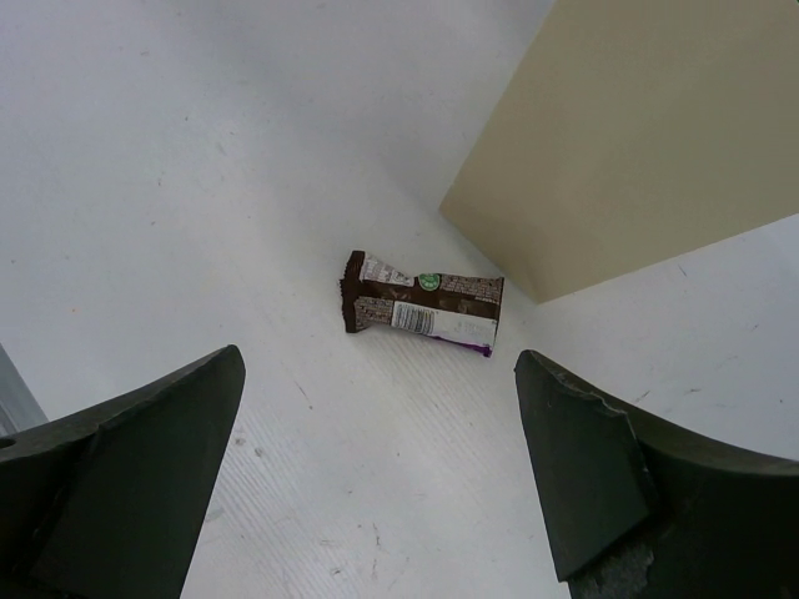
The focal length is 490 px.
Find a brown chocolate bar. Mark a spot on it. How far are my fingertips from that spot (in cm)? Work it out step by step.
Where the fingertips would meet: at (379, 361), depth ≈ 14.9 cm
Brown chocolate bar: at (453, 308), depth ≈ 35.7 cm
Forward = object depth - fingertip depth = 35.7 - 14.9 = 20.8 cm
Right of the fingertips ≈ 4.6 cm
Down from the fingertips ≈ -1.5 cm
Distance = √(forward² + right² + down²) = √(20.8² + 4.6² + (-1.5)²) = 21.4 cm
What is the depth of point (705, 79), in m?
0.152
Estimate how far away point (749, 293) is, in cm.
40.5
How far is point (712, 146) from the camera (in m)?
0.168
